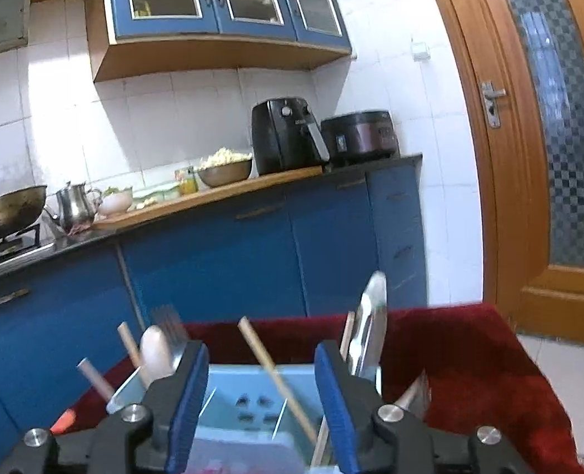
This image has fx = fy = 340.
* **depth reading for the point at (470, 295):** 137.7 cm.
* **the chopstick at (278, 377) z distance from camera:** 21.9 cm.
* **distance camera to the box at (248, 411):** 24.0 cm.
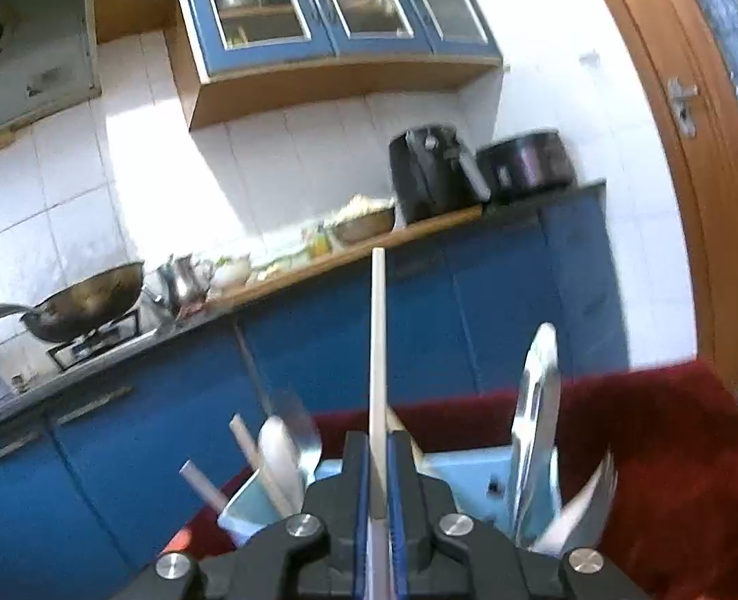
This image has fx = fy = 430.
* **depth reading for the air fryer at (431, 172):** 114.6 cm.
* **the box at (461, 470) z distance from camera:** 21.0 cm.
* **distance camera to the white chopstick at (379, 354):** 15.4 cm.
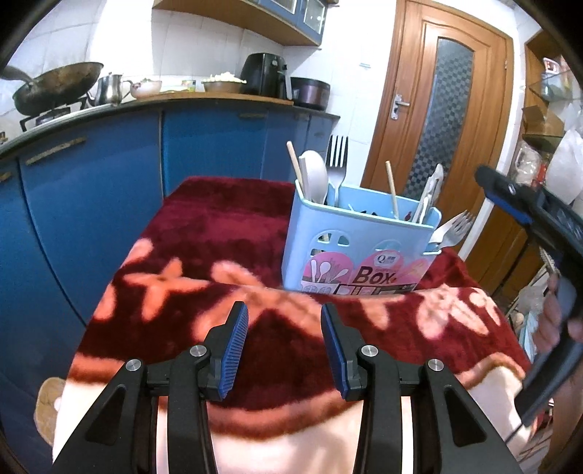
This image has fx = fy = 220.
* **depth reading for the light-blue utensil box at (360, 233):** 19.8 cm.
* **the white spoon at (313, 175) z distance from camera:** 21.8 cm.
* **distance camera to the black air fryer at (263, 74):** 86.4 cm.
